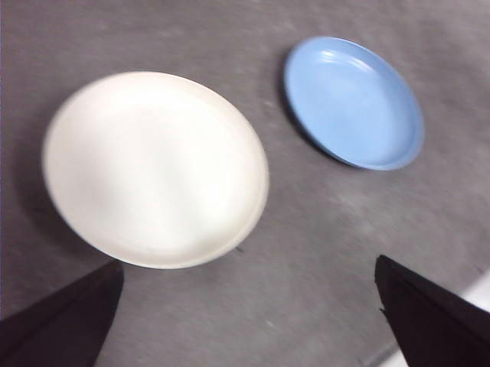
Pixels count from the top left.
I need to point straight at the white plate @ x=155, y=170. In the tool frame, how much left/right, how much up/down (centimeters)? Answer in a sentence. Go 9.5 cm left and 3.7 cm down.
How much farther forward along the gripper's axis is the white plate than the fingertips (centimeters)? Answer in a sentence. I'd say 22.1 cm.
